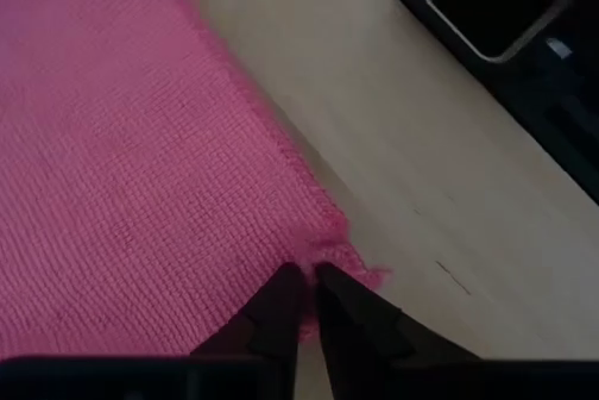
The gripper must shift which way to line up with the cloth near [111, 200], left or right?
Left
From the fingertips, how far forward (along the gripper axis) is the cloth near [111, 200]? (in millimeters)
10 millimeters
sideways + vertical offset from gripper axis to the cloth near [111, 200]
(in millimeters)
59 millimeters to the left; 22 millimeters up
